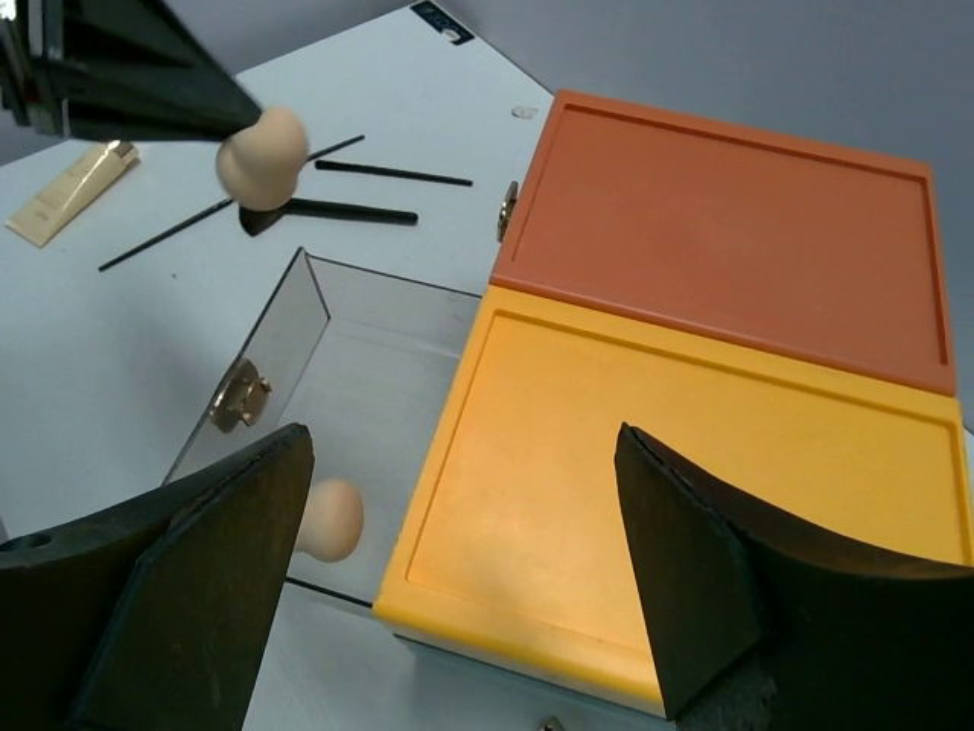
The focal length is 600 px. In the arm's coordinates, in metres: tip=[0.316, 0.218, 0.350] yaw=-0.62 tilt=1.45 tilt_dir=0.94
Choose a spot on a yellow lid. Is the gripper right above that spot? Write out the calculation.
Yellow lid: pixel (509, 567)
Going straight down, the gripper lands at: (458, 551)
Error right in the image ≈ 0.020 m
Error up in the image ≈ -0.005 m
Image right, in the arm's axes = (cos(yaw), sin(yaw)) = (cos(-0.62), sin(-0.62)) = (0.814, -0.581)
Image up, in the arm's axes = (-sin(yaw), cos(yaw)) = (0.581, 0.814)
Move = error right * image right + error up * image up = 0.020 * (0.814, -0.581) + (-0.005) * (0.581, 0.814) = (0.013, -0.016) m
New position = tip + move = (0.316, 0.218) + (0.013, -0.016) = (0.329, 0.202) m
Length of the move = sqrt(0.013^2 + (-0.016)^2) = 0.021 m
Lined up (within 0.02 m)? 0.021 >= 0.02, so no
